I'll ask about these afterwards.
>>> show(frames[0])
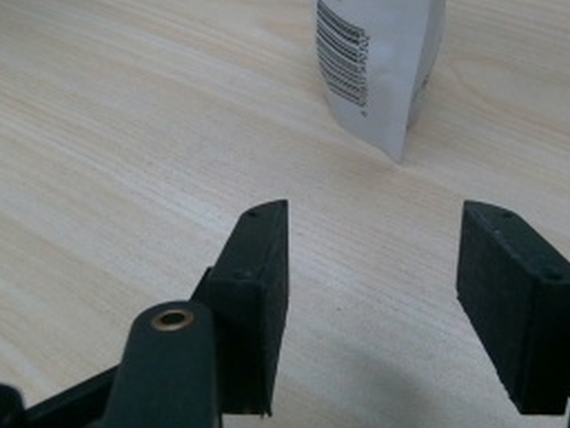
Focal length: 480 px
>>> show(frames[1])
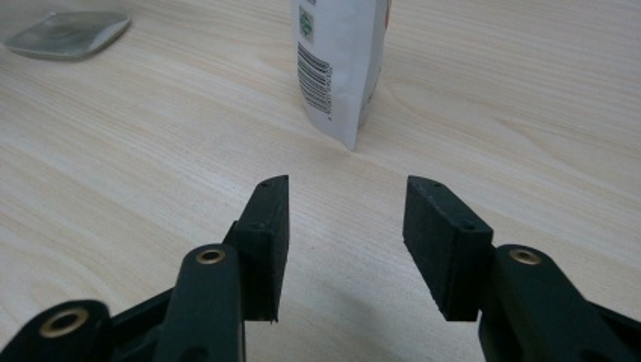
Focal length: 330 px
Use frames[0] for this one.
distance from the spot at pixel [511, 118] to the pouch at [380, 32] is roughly 3.0in
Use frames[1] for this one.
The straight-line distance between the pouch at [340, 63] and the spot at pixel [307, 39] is 0.8in.
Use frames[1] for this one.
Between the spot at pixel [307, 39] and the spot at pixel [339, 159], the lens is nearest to the spot at pixel [307, 39].
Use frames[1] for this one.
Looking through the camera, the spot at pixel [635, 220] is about 6.2in away.
